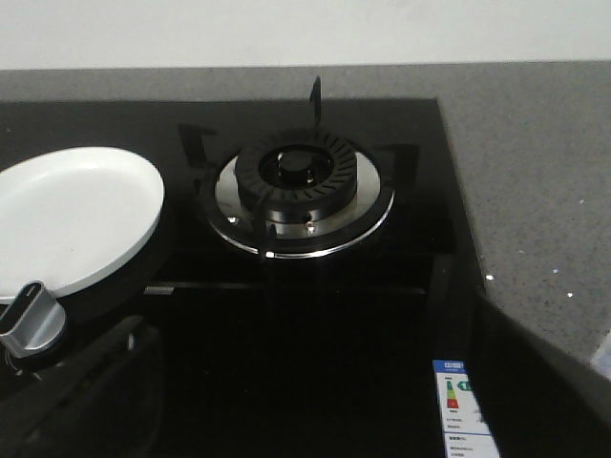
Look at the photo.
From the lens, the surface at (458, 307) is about 340 mm away.
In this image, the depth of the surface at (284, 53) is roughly 648 mm.
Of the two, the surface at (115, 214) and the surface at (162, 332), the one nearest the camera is the surface at (162, 332).
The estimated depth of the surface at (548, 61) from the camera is 631 mm.
